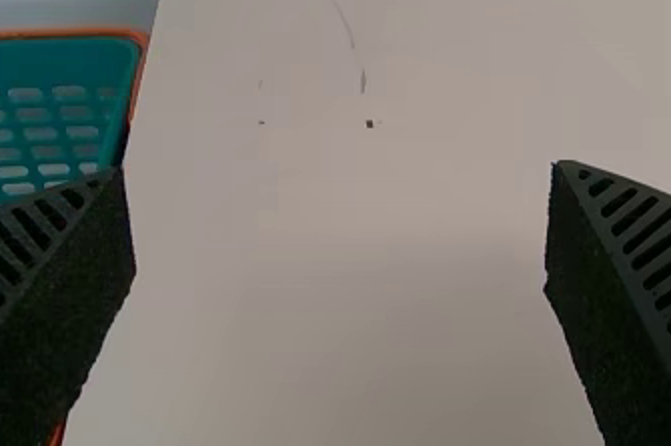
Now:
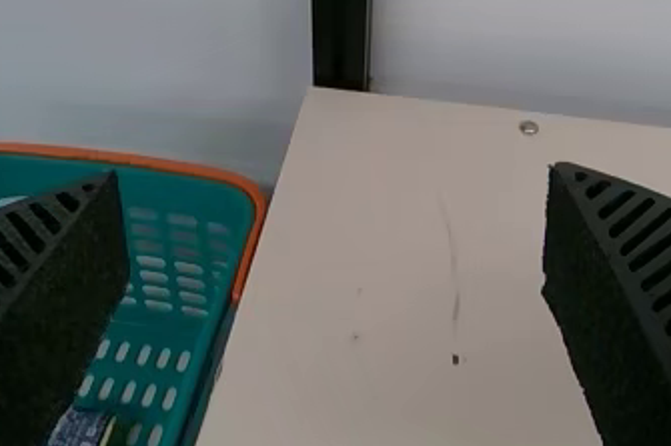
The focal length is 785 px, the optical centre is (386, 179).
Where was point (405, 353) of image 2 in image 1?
[317, 130]
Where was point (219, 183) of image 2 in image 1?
[100, 39]
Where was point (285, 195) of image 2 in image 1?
[168, 18]
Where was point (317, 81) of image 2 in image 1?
out of view
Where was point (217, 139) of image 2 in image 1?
[98, 25]
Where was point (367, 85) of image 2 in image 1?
out of view
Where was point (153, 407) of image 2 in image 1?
hidden
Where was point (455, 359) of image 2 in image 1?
[370, 127]
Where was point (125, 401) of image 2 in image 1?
hidden
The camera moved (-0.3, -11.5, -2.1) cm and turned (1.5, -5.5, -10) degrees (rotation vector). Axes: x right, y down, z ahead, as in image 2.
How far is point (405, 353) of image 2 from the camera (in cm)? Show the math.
Same point in image 1: (317, 130)
Lens distortion: small
Without the rotation = (317, 130) rotated by (-1.5, 5.5, 10) degrees = (400, 146)
Parallax in y = 146 − 353 = -207 px
Pixels from centre = 146 − 179 = -33 px
Depth = (focal length × move down − pixels from centre × move ahead) ÷ parallax = (785 × (-11.5) − (-33) × (-2.1)) ÷ (-207) = (-9027.5 − 69.3) ÷ (-207) = -9096.8 ÷ (-207) = 43.9 cm
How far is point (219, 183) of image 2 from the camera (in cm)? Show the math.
Same point in image 1: (100, 39)
Lens distortion: small
Without the rotation = (100, 39) rotated by (-1.5, 5.5, 10) degrees = (209, 24)
Parallax in y = 24 − 183 = -159 px
Pixels from centre = 24 − 179 = -155 px
Depth = (focal length × move down − pixels from centre × move ahead) ÷ parallax = (785 × (-11.5) − (-155) × (-2.1)) ÷ (-159) = (-9027.5 − 325.5) ÷ (-159) = -9353 ÷ (-159) = 58.8 cm
